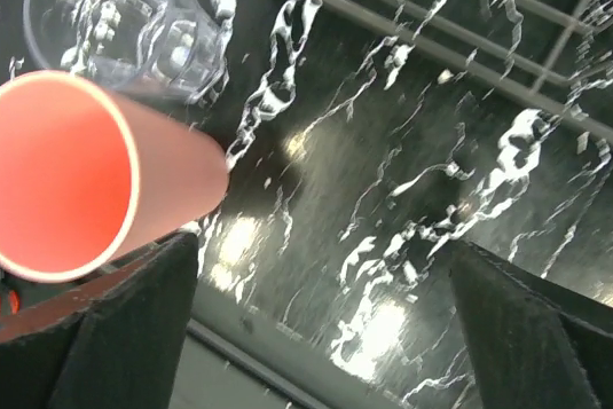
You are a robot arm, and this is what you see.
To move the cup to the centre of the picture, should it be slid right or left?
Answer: Right.
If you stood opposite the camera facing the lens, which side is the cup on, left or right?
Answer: Right.
